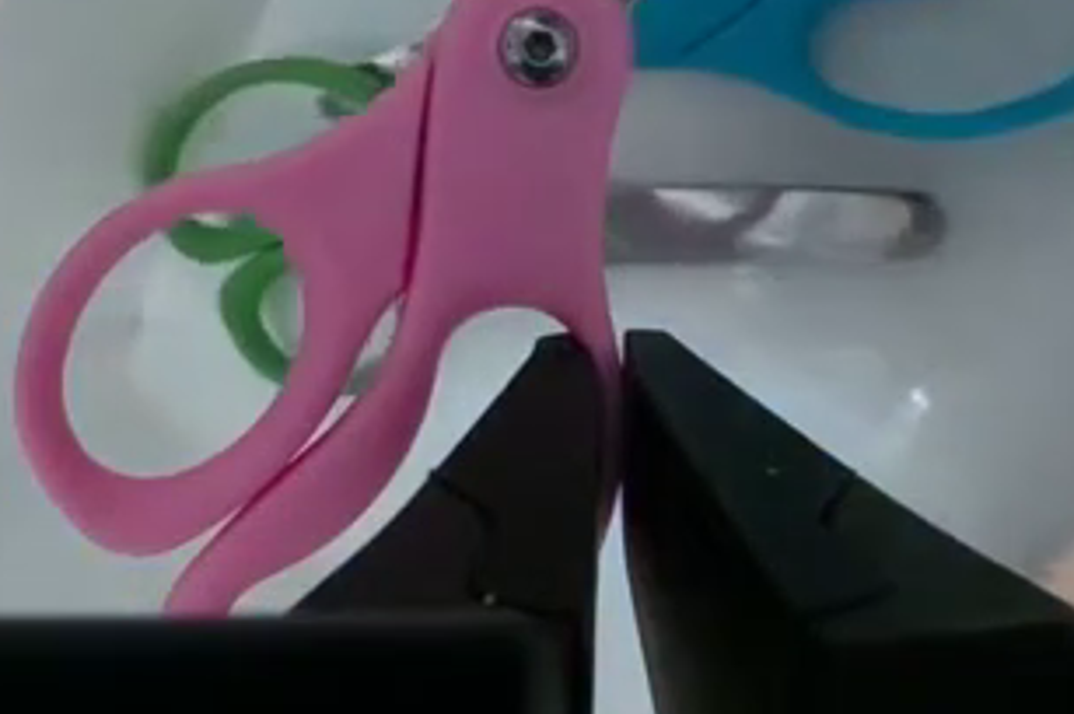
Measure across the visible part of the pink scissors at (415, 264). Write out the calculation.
Real size ≈ 6.2 cm
Edges: (56, 499), (610, 138)
Apparent size = √((610 - 56)² + (499 - 138)²) = 661 px
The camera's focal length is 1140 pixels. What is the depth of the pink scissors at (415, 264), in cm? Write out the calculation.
Depth = focal length · real size / apparent size = 1140 · 6.2 / 661 = 10.7 cm
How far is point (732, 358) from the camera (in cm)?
16.5
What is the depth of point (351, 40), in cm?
18.9
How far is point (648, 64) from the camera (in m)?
0.16
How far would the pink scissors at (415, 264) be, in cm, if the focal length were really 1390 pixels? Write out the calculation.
Depth = focal length · real size / apparent size = 1390 · 6.2 / 661 = 13.0 cm
